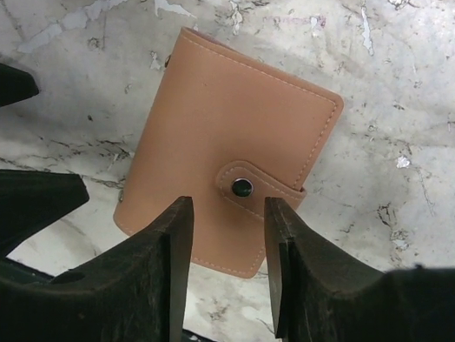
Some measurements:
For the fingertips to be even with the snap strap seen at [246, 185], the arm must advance 2 centimetres.
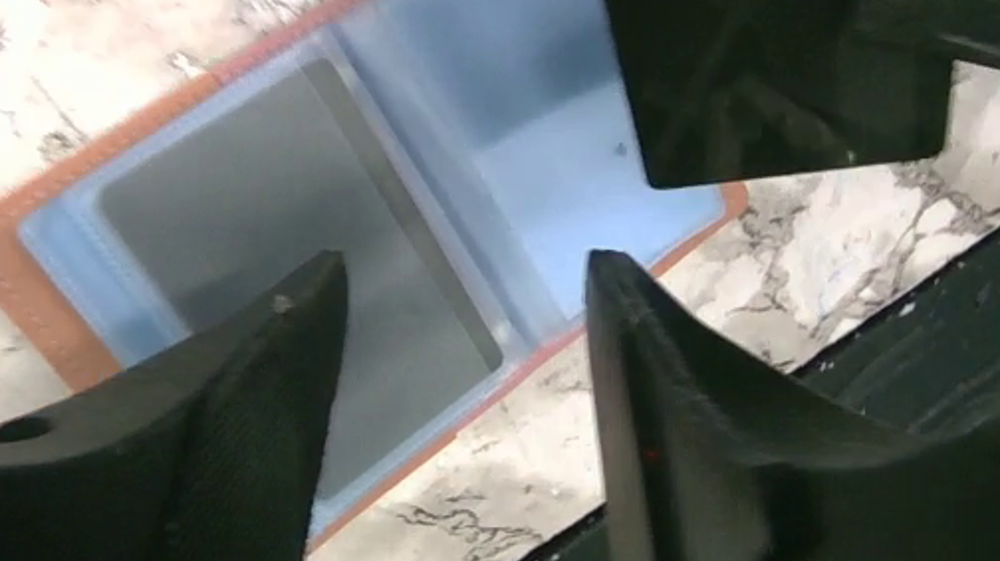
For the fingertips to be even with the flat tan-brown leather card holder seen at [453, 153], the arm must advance 5 centimetres.
